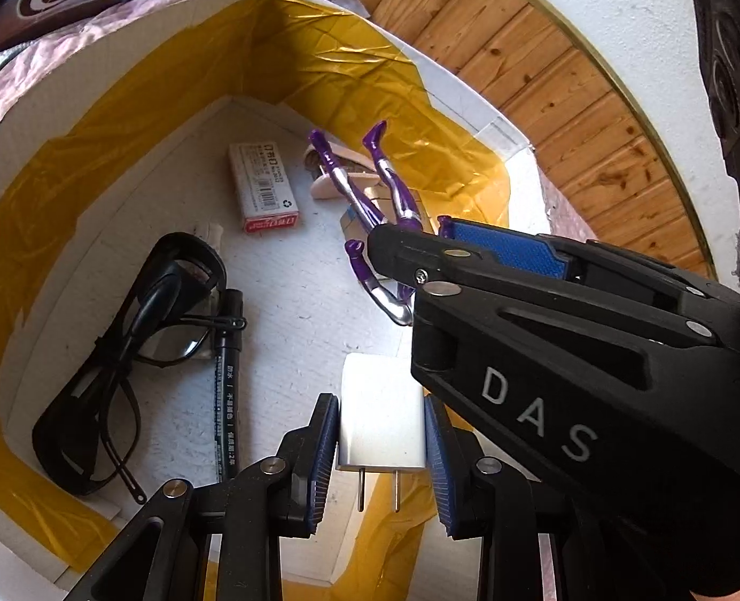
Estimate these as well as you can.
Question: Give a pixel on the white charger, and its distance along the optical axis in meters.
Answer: x=383, y=426, 0.105 m

